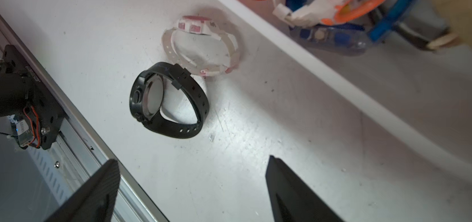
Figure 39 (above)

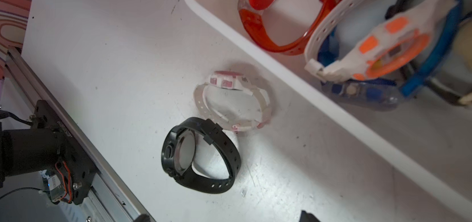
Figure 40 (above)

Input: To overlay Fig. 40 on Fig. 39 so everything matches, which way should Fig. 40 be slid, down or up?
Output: up
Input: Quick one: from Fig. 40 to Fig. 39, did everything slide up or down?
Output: up
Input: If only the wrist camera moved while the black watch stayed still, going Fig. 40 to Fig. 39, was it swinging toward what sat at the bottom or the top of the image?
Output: the bottom
